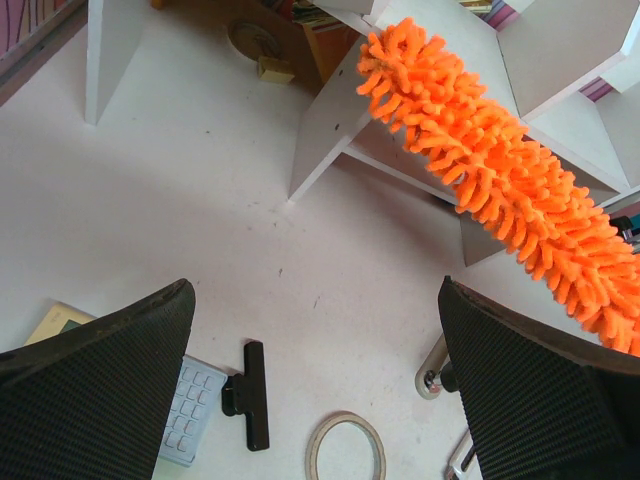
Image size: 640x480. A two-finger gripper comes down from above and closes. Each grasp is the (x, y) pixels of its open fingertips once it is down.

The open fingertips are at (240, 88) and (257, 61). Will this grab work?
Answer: No

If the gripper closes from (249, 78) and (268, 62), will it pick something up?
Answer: No

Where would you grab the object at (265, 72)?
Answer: [[251, 71], [296, 78]]

